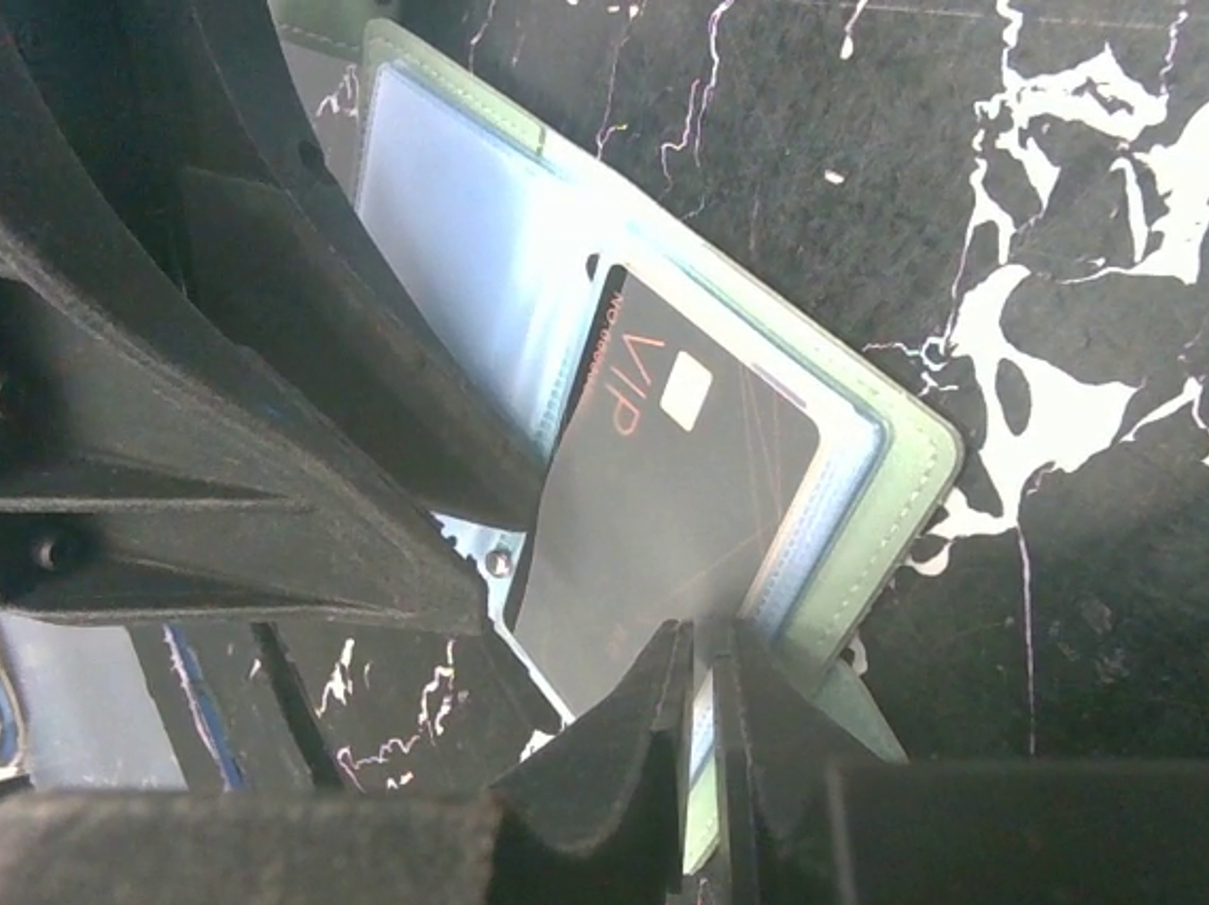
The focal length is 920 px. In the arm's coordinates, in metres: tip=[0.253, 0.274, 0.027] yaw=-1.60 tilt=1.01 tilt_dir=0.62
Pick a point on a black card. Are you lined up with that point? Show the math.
Black card: pixel (675, 499)
Where the gripper would land if lowered straight down: (757, 621)
Offset right in the image ≈ -0.011 m
Offset up in the image ≈ 0.022 m
Image right, in the arm's axes = (cos(yaw), sin(yaw)) = (cos(-1.60), sin(-1.60)) = (-0.029, -1.000)
Image up, in the arm's axes = (-sin(yaw), cos(yaw)) = (1.000, -0.029)
Move = offset right × image right + offset up × image up = -0.011 × (-0.029, -1.000) + 0.022 × (1.000, -0.029) = (0.022, 0.010) m
New position = tip + move = (0.253, 0.274) + (0.022, 0.010) = (0.275, 0.284) m
Length of the move = √(0.022² + 0.010²) = 0.024 m
Lined up (within 0.02 m)? 0.024 ≥ 0.02, so no
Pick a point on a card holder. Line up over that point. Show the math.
Card holder: pixel (902, 471)
Where the gripper would land if lowered straight down: (757, 621)
Offset right in the image ≈ 0.031 m
Offset up in the image ≈ 0.028 m
Image right, in the arm's axes = (cos(yaw), sin(yaw)) = (cos(-1.60), sin(-1.60)) = (-0.029, -1.000)
Image up, in the arm's axes = (-sin(yaw), cos(yaw)) = (1.000, -0.029)
Move = offset right × image right + offset up × image up = 0.031 × (-0.029, -1.000) + 0.028 × (1.000, -0.029) = (0.027, -0.032) m
New position = tip + move = (0.253, 0.274) + (0.027, -0.032) = (0.280, 0.242) m
Length of the move = √(0.027² + (-0.032)²) = 0.042 m
Lined up before the move (within 0.02 m)? 0.042 ≥ 0.02, so no
